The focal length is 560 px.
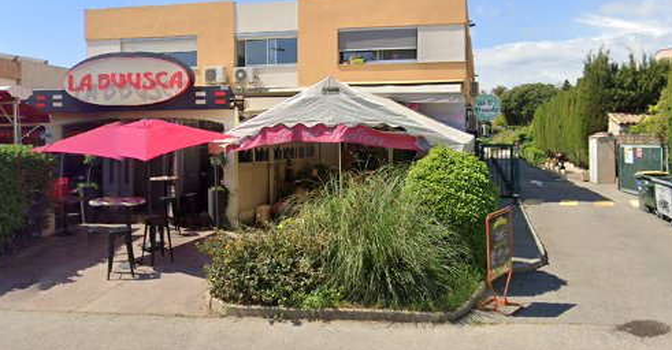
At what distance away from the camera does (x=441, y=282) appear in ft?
23.4

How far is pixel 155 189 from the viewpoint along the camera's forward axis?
1344cm

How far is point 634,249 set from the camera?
36.5 ft

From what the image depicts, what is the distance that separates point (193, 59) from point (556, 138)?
2456 cm

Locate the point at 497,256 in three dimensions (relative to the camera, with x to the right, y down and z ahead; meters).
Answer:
(2.18, 1.08, 7.65)

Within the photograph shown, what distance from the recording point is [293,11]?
2199 cm

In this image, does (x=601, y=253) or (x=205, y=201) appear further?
(x=205, y=201)

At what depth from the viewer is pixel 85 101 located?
40.3 feet

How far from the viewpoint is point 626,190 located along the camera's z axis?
69.0ft

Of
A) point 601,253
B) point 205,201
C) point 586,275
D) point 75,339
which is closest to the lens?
point 75,339

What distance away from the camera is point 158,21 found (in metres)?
23.2

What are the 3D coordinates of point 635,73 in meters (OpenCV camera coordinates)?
(16.36, -5.63, 30.21)

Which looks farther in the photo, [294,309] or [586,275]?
[586,275]

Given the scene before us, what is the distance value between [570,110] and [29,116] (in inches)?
1103

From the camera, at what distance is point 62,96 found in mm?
12821

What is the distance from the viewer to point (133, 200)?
9.97 m

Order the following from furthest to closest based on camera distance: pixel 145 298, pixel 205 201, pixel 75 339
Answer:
pixel 205 201 → pixel 145 298 → pixel 75 339

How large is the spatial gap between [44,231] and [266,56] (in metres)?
12.7

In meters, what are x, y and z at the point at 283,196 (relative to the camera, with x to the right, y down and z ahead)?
(-1.24, 0.47, 13.38)

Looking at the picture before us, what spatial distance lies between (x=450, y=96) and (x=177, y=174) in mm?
8539

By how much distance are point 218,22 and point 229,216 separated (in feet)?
42.5

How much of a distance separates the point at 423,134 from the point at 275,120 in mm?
2708
